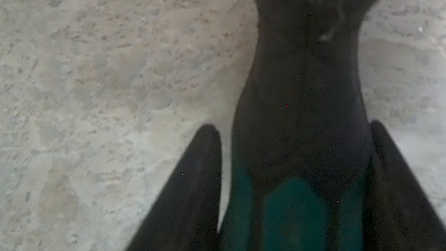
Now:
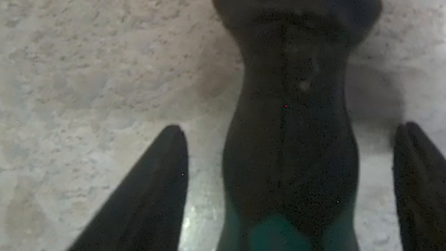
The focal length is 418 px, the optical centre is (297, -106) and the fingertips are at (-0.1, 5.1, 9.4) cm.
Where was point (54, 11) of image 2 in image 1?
out of view
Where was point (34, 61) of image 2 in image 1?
[75, 41]
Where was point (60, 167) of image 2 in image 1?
[96, 149]
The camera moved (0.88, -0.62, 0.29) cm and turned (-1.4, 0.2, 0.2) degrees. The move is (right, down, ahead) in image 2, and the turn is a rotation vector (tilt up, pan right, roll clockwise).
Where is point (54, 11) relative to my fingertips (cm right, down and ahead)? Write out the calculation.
Match in image 1: out of view, so can't triangulate
Depth by eye ≈ 9.8 cm
Right of the camera = (x - centre x) * depth / focal length = (54 - 297) * 9.8 / 418 = -5.7 cm
Down from the camera = (y - centre y) * depth / focal length = (11 - (-106)) * 9.8 / 418 = 2.7 cm
Offset = (right, down, depth) - fingertips = (-5.7, 2.7, 9.8) - (-0.1, 5.1, 9.4) = (-5.6, -2.4, 0.4) cm
Between the fingers? no
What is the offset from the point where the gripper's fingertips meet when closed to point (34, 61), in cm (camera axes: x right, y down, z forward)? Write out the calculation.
Match in image 1: (75, 41)
Lens distortion: small
Corrected for the turn = (75, 41) rotated by (1.4, -0.2, -0.2) degrees = (75, 31)
Disparity in x = 75 - 34 = 41 px
Pixels from centre = 75 - 297 = -222 px
Depth = (focal length * move right - pixels from centre * move ahead) / disparity = (418 * 0.88 - (-222) * 0.29) / 41 = (367.84 - (-64.38)) / 41 = 432.22 / 41 = 10.5 cm
Right of the camera ≈ -6.6 cm
Down from the camera ≈ 3.9 cm
Offset = (right, down, depth) - fingertips = (-6.6, 3.9, 10.5) - (-0.1, 5.1, 9.4) = (-6.5, -1.2, 1.1) cm
Between the fingers? no
